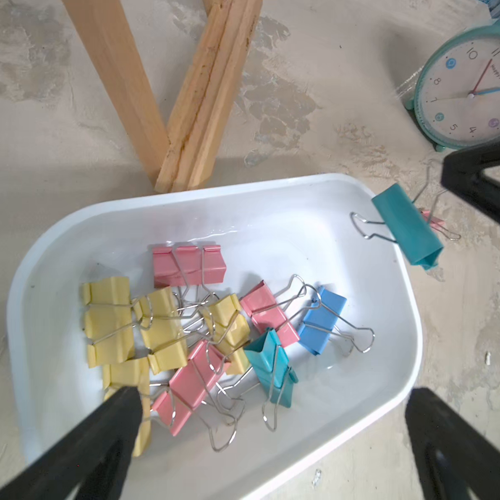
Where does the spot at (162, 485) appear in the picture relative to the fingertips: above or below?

below

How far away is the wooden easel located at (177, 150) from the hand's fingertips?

approx 153 millimetres

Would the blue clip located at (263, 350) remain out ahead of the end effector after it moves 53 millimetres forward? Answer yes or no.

yes

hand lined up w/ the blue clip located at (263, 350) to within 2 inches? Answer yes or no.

no

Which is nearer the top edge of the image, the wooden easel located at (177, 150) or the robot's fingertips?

the wooden easel located at (177, 150)

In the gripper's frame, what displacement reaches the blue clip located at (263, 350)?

left by 10 millimetres, down by 69 millimetres, forward by 85 millimetres

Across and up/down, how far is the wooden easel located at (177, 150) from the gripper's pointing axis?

left by 65 millimetres, up by 54 millimetres

